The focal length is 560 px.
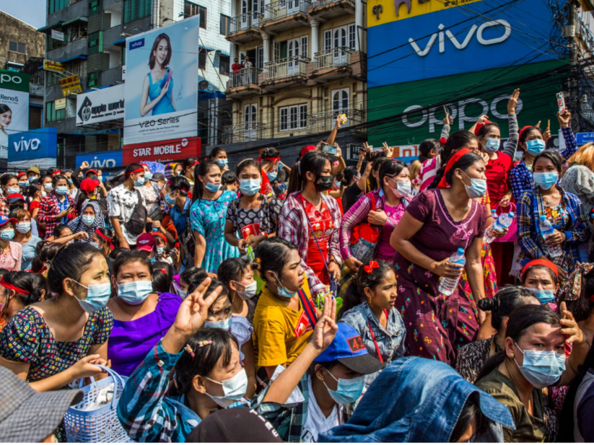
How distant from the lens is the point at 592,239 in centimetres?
481

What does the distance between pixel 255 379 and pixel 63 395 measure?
6.65 ft

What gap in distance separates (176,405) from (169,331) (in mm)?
366

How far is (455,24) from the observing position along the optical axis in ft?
63.5

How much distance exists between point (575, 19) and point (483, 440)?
18.7 m

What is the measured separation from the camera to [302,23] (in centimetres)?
2477

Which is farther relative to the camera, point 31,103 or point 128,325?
point 31,103

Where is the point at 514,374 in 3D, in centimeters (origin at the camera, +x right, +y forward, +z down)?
(106, 271, 74)

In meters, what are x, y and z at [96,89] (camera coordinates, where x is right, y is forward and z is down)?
(-12.25, 34.72, -8.16)

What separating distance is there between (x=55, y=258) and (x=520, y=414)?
2.52 m

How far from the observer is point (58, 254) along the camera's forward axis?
3.13 meters

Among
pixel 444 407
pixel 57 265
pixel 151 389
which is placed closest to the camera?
pixel 444 407

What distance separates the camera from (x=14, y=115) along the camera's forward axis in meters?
41.3

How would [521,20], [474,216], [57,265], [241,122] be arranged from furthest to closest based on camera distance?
[241,122]
[521,20]
[474,216]
[57,265]

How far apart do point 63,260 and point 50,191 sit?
316 inches

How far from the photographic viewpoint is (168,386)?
2343 mm

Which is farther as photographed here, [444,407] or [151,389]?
[151,389]

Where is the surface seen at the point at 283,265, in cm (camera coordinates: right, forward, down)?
(-9, 370, 28)

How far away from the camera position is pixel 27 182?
545 inches

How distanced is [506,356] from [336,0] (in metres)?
22.2

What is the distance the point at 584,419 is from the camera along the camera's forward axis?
7.81 ft

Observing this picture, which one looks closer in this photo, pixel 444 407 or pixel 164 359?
pixel 444 407

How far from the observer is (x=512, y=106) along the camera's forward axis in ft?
20.5
